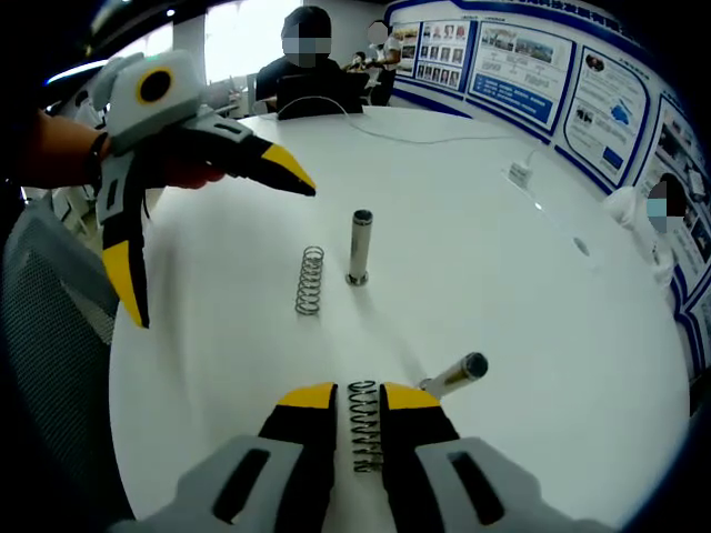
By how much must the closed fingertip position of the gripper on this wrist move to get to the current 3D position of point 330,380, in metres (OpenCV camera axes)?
(-0.021, 0.001, 0.002)

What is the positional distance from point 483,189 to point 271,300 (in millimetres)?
319

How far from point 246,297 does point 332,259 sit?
0.07m

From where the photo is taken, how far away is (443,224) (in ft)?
0.75

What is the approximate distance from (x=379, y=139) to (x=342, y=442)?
444 mm

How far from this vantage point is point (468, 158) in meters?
0.38

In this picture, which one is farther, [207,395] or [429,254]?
[429,254]

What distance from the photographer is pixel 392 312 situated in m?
0.16

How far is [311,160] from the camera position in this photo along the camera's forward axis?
0.30m

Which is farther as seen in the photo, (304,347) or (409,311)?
(409,311)

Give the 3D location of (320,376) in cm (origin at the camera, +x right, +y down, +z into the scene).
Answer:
(-2.3, 6.1, 12.8)

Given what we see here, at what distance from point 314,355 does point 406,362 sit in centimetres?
5.7

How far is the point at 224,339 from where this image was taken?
13.5 cm

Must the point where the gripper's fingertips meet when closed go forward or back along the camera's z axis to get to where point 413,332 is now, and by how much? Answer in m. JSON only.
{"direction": "forward", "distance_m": 0.026}

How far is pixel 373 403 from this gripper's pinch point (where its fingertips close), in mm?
15

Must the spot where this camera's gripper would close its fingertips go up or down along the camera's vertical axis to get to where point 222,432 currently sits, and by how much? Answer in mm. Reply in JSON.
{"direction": "down", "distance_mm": 32}

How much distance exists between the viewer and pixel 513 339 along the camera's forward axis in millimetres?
150

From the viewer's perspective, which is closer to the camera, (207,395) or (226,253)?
(207,395)

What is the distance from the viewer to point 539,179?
0.40 metres

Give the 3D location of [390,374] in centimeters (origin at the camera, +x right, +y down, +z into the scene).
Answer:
(1.9, 6.1, 13.2)

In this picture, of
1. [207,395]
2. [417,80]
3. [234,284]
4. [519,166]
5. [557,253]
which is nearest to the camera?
[207,395]

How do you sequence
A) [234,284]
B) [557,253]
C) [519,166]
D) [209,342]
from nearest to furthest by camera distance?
[209,342]
[234,284]
[557,253]
[519,166]

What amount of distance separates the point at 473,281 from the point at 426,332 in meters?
0.07

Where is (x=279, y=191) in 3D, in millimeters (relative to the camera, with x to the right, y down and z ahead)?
(-93, -95, 248)

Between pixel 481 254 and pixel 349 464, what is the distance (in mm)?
206

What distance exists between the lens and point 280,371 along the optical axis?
127 millimetres

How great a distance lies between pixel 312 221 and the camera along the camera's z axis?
0.22 m
